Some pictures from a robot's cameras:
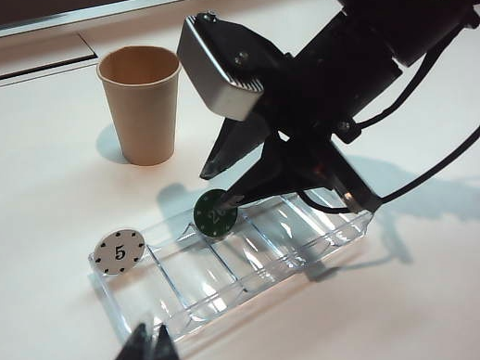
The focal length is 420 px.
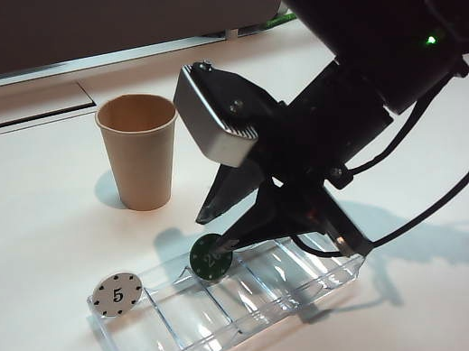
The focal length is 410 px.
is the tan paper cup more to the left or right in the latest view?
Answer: Left
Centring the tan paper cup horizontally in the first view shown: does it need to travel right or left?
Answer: Right
